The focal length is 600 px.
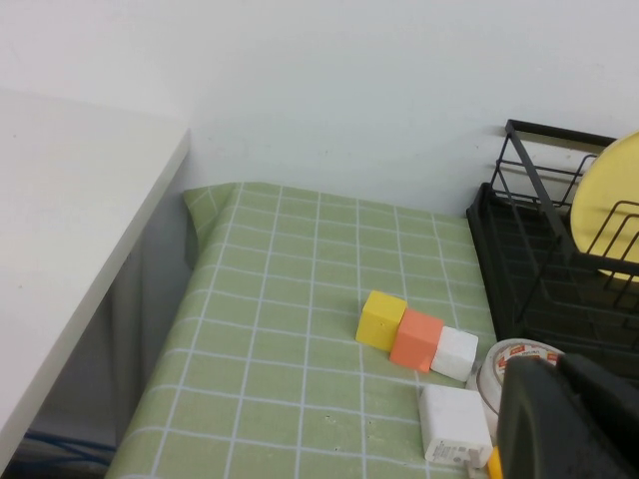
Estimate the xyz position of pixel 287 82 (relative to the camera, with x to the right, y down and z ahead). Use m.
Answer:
(-0.034, -0.202, 0.717)

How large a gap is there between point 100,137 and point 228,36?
18.8cm

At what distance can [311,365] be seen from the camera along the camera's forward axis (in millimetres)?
511

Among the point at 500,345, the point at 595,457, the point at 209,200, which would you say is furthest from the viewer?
the point at 209,200

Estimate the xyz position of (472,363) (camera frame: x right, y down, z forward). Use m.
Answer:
(0.132, 0.094, 0.512)

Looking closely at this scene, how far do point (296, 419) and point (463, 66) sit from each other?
0.45 m

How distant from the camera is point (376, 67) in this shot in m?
0.70

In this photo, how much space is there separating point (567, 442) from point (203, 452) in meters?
0.38

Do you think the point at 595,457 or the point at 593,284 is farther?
the point at 593,284

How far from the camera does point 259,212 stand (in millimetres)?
710

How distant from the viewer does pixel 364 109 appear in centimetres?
72.8

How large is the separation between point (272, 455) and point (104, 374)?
692mm

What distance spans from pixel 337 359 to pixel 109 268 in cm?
21.4

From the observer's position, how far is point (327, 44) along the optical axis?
0.69 meters

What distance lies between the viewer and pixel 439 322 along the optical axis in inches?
20.95

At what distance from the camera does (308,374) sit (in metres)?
0.50

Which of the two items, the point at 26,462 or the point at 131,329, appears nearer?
the point at 131,329

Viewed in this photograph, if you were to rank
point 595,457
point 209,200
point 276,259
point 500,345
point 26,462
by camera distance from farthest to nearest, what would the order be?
point 26,462
point 209,200
point 276,259
point 500,345
point 595,457

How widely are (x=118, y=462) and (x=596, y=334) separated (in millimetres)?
439

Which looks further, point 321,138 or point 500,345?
point 321,138

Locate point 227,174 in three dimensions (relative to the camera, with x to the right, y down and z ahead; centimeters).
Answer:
(-11.6, -10.3, 78.8)

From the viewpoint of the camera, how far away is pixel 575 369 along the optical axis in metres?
0.10

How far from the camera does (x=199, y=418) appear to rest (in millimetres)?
444
